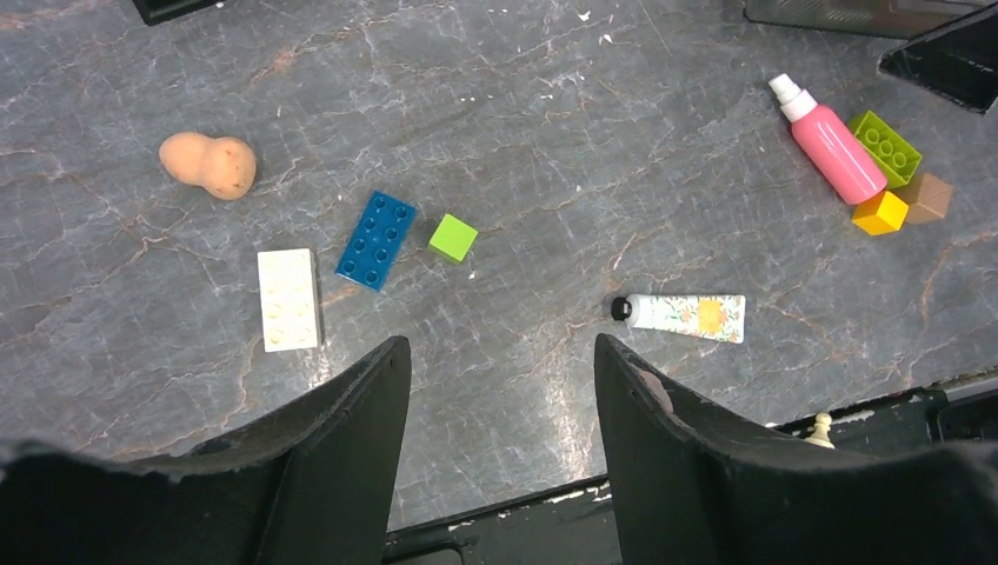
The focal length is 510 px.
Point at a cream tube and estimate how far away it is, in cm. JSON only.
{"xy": [705, 317], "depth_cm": 38.6}
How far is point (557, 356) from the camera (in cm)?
37.3
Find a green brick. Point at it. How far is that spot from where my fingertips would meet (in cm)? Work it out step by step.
Where the fingertips would meet: at (500, 347), depth ≈ 14.9 cm
Green brick: at (452, 240), depth ≈ 34.0 cm
Forward = object depth - fingertip depth = 34.0 - 14.9 = 19.1 cm
Right of the fingertips ≈ -3.4 cm
Down from the fingertips ≈ -4.7 cm
Straight-line distance = √(forward² + right² + down²) = √(19.1² + (-3.4)² + (-4.7)²) = 20.0 cm
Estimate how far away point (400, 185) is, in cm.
36.1
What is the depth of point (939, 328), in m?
0.45
